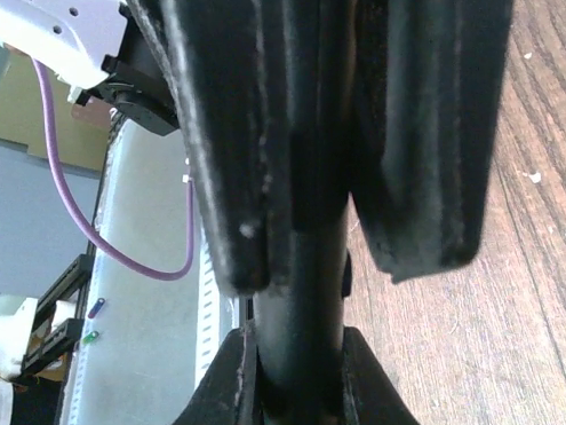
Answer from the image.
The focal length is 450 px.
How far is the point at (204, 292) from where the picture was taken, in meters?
roughly 0.439m
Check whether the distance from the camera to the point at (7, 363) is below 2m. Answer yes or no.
yes
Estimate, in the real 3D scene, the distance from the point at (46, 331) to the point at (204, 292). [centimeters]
roughly 64.5cm
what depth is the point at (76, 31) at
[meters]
roughly 0.325m
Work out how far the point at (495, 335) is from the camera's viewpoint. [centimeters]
roughly 20.2cm
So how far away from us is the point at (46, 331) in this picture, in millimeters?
roughly 924mm
